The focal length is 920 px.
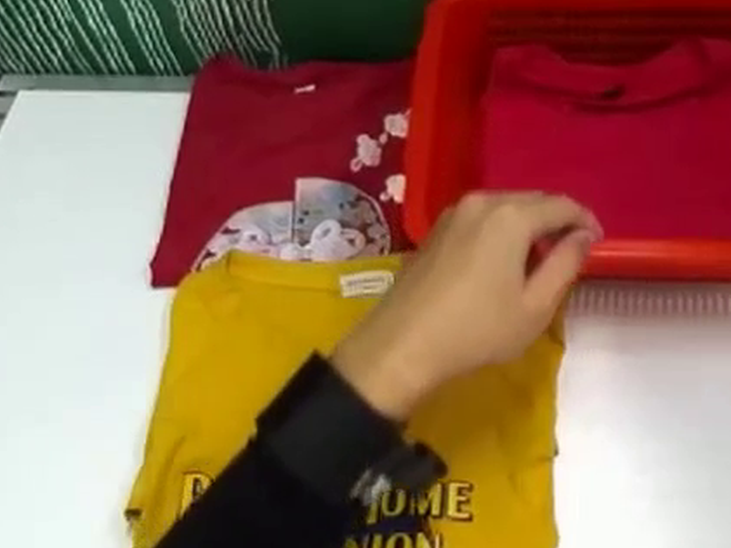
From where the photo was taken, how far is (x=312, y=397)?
0.505 meters

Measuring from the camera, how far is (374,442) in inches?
19.93

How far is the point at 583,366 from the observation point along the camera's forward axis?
680mm

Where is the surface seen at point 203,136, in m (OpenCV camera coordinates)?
(-0.145, -0.125, 0.835)

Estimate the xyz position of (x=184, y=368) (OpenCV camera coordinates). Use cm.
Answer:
(-13.1, 6.7, 70.4)

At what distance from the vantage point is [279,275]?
2.408 ft

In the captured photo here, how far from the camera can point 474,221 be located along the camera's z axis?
517 millimetres

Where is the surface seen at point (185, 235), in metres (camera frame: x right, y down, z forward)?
(-0.148, -0.033, 0.781)

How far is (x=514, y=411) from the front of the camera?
2.132 ft

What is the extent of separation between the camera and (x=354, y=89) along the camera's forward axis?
0.826m

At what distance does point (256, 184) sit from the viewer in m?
0.797

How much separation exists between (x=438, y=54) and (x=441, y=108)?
0.154ft

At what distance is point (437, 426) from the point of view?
64.7 cm

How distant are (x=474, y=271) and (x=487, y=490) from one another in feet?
0.627
